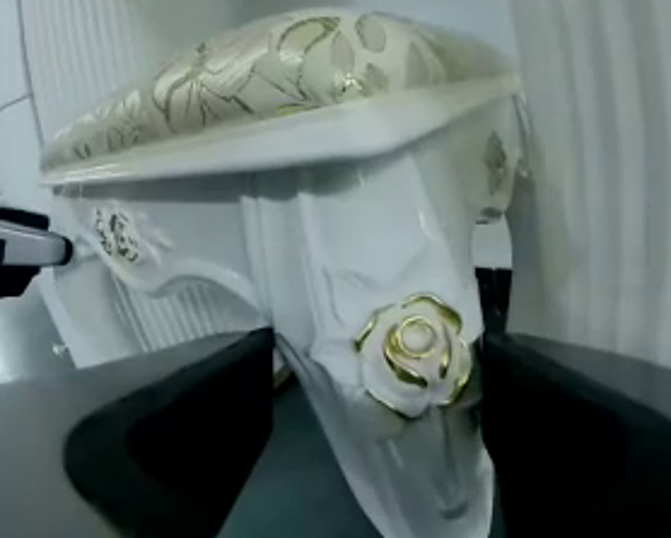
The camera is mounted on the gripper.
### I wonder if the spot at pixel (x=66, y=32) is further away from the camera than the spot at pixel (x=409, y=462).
Yes.

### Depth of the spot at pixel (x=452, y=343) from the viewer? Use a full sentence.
The estimated depth of the spot at pixel (x=452, y=343) from the camera is 83 mm.

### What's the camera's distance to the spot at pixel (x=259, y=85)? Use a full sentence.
The z-distance from the camera to the spot at pixel (x=259, y=85) is 75 mm.

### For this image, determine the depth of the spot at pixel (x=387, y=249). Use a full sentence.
The distance between the camera and the spot at pixel (x=387, y=249) comes out to 83 mm.

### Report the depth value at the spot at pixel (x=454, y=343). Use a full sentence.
The spot at pixel (x=454, y=343) appears at a camera distance of 83 mm.

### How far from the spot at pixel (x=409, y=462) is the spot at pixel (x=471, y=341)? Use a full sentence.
The spot at pixel (x=409, y=462) lies at a distance from the spot at pixel (x=471, y=341) of about 36 mm.

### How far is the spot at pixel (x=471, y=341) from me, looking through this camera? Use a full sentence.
By my estimate, the spot at pixel (x=471, y=341) is 85 mm from the camera.

